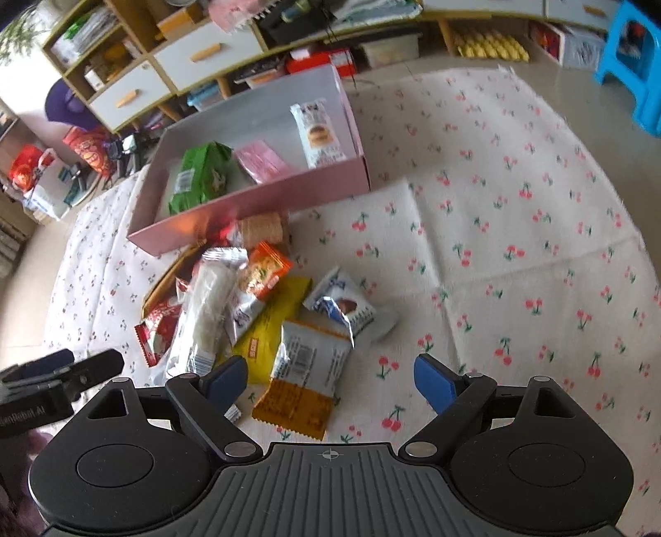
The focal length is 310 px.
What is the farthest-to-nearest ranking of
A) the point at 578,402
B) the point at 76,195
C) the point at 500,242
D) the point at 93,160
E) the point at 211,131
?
the point at 76,195, the point at 93,160, the point at 211,131, the point at 500,242, the point at 578,402

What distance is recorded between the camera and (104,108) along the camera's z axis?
86.0 centimetres

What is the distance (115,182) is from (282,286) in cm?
138.6

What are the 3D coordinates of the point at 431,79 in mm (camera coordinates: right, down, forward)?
(128, -266, 319)

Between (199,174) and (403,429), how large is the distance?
0.930 ft

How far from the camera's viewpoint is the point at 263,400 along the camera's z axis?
187 mm

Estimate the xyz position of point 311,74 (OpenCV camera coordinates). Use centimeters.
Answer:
(-2.5, -26.5, 32.3)

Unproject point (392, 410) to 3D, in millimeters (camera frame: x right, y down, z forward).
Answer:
(40, 82, 187)

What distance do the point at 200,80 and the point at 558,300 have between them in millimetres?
1216

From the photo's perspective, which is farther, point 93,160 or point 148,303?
point 93,160

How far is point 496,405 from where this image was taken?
0.256 feet

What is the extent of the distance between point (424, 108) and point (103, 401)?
14.67 inches

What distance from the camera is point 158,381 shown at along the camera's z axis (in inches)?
8.57

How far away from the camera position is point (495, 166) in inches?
9.48

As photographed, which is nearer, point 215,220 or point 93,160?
point 215,220

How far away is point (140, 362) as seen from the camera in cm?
25.6

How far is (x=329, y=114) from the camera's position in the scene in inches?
12.78

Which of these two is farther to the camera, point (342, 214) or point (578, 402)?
point (342, 214)

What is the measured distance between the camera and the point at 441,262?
0.723ft

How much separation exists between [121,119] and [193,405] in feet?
4.65

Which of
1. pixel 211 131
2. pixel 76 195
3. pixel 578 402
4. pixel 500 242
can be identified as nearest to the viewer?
pixel 578 402

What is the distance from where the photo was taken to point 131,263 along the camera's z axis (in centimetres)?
32.3

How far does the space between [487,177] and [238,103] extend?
320mm
